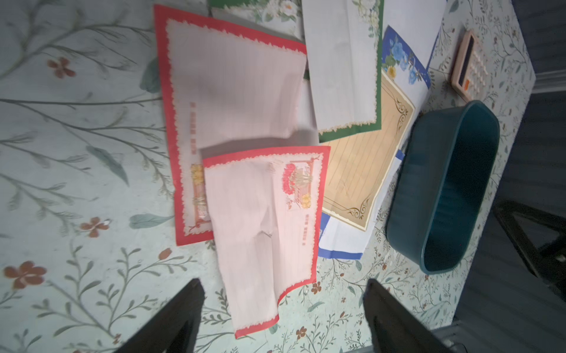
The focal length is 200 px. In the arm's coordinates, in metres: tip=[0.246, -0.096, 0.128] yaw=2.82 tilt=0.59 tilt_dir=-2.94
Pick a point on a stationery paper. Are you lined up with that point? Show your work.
Stationery paper: pixel (264, 185)
Spot straight below the gripper: (227, 218)
Error right in the image: about 0.035 m
Error up in the image: about 0.024 m
Image right, in the arm's axes = (cos(yaw), sin(yaw)) = (cos(2.82), sin(2.82)) = (-0.949, 0.316)
Image up, in the arm's axes = (-sin(yaw), cos(yaw)) = (-0.316, -0.949)
Move = error right * image right + error up * image up = 0.035 * (-0.949, 0.316) + 0.024 * (-0.316, -0.949) = (-0.041, -0.012) m
New position = tip + move = (0.246, -0.096) + (-0.041, -0.012) = (0.205, -0.108) m
Distance to move = sqrt((-0.041)^2 + (-0.012)^2) = 0.043 m
Lined up (within 0.02 m)? 0.043 >= 0.02, so no
